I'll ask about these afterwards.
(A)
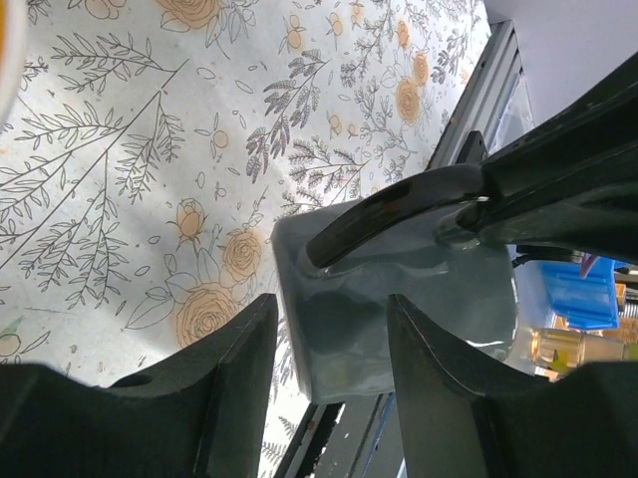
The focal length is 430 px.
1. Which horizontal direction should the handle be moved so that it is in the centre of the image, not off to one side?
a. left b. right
a. left
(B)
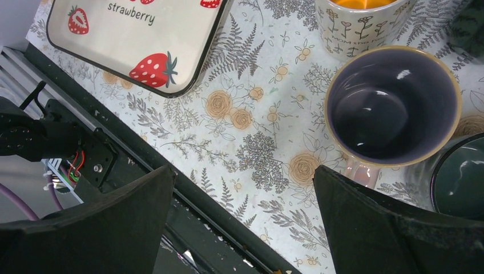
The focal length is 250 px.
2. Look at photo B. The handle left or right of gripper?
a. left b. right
b. right
